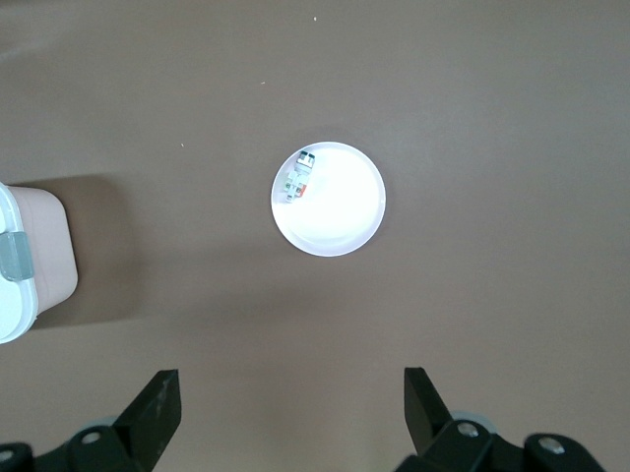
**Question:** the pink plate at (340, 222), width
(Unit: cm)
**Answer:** ~18.6 cm

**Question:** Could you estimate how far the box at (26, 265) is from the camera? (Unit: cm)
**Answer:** ~50.7 cm

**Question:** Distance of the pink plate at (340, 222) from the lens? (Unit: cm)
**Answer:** ~63.0 cm

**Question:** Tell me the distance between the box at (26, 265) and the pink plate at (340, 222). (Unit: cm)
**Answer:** ~45.1 cm

